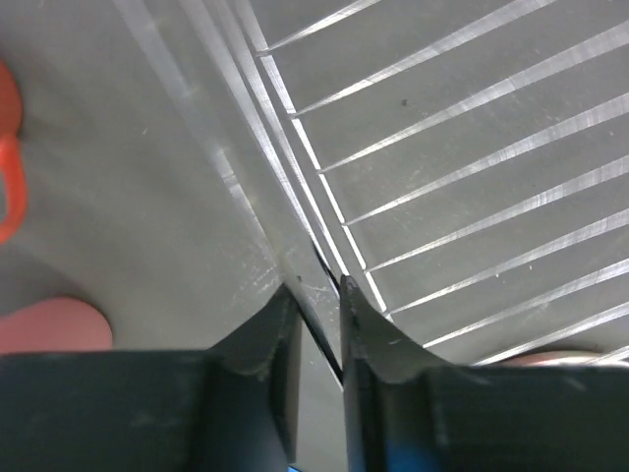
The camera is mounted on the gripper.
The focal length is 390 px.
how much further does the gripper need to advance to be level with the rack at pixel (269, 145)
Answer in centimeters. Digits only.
9.1

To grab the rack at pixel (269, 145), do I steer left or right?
left

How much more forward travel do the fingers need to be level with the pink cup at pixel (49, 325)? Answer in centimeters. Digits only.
1.2

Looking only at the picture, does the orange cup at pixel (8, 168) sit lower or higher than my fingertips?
Higher

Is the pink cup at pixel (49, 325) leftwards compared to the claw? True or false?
True

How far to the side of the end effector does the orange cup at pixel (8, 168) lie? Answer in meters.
left 0.150

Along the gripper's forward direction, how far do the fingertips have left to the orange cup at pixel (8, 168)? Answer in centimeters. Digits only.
5.8

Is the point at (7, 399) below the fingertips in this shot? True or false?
True

